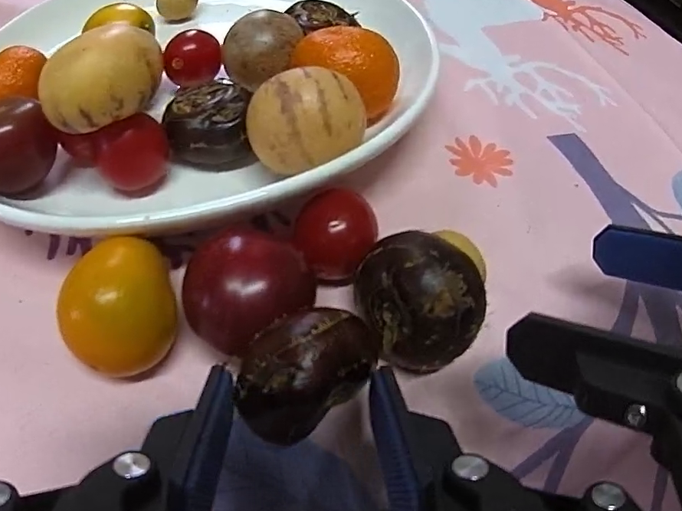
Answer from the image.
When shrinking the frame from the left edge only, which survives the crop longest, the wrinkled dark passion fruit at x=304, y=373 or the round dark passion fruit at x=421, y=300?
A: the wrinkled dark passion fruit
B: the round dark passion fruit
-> B
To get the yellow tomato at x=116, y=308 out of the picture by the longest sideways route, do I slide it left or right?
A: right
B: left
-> A
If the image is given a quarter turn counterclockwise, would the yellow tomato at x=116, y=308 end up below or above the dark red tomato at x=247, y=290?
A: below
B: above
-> A
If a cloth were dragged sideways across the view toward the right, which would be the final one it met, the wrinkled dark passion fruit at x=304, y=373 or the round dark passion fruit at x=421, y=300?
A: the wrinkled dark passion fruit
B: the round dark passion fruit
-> B
